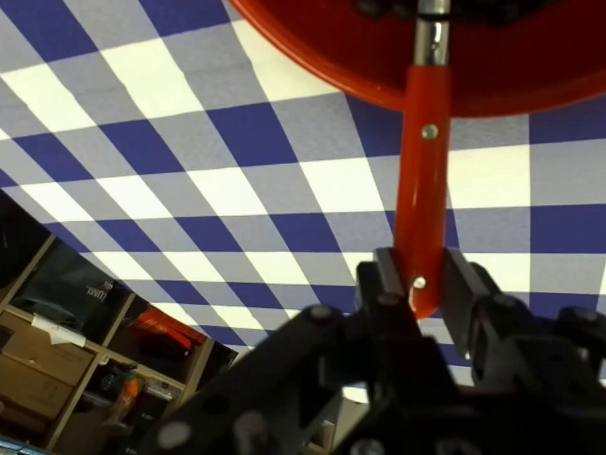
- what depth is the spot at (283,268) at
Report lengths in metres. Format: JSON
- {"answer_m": 0.374}
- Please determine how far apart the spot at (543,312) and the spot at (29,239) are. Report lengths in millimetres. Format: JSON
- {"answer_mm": 1841}
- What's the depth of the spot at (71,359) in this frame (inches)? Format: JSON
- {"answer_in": 68.5}
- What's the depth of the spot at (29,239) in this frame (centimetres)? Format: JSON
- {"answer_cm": 174.9}
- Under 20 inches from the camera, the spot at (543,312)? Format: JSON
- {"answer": true}
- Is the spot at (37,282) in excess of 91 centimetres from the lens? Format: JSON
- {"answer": true}
